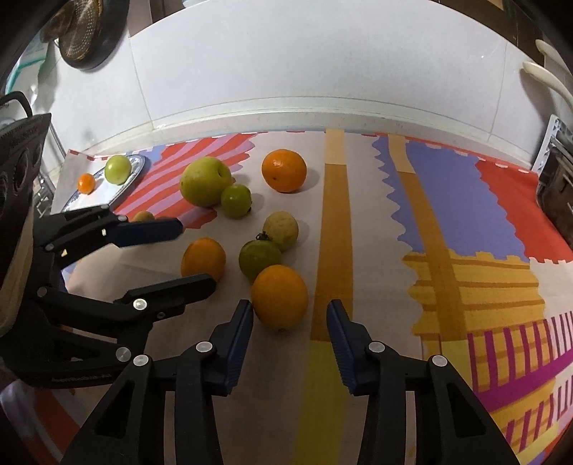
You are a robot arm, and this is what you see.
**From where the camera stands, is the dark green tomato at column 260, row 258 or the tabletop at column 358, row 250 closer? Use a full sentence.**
Looking at the dark green tomato at column 260, row 258 and the tabletop at column 358, row 250, the camera sits closer to the dark green tomato.

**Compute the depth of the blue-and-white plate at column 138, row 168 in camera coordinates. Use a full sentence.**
The camera sees the blue-and-white plate at column 138, row 168 at a depth of 27.5 centimeters.

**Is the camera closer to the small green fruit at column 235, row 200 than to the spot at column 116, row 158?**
Yes.

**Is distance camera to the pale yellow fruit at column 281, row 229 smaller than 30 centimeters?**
Yes.

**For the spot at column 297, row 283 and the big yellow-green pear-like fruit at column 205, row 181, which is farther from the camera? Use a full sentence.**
Looking at the spot at column 297, row 283 and the big yellow-green pear-like fruit at column 205, row 181, the one further back is the big yellow-green pear-like fruit at column 205, row 181.

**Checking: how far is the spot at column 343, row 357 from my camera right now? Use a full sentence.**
The estimated depth of the spot at column 343, row 357 from the camera is 8.1 centimeters.

